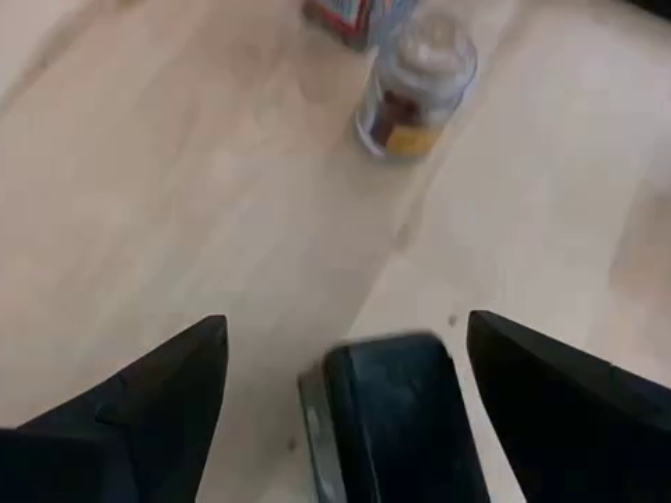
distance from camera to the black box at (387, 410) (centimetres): 10
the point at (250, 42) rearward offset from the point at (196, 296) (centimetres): 5
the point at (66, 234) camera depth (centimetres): 18
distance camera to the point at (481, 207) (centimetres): 22
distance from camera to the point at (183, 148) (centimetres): 21
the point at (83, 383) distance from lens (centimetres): 17
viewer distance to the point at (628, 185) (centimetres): 24
